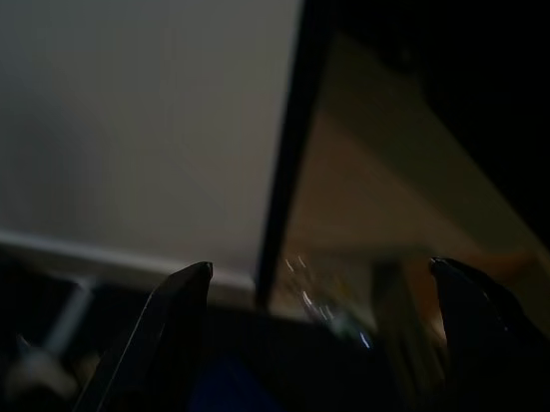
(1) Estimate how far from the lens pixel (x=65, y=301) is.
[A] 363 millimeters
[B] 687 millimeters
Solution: B
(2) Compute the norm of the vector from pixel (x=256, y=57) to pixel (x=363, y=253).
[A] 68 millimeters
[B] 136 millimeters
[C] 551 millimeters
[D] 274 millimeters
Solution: C
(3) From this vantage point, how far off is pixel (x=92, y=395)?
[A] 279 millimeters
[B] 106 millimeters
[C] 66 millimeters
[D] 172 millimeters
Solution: C
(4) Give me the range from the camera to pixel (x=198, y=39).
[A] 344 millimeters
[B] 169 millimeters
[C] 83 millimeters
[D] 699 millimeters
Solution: A
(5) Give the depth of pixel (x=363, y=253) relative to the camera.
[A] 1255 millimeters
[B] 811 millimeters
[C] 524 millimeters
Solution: B
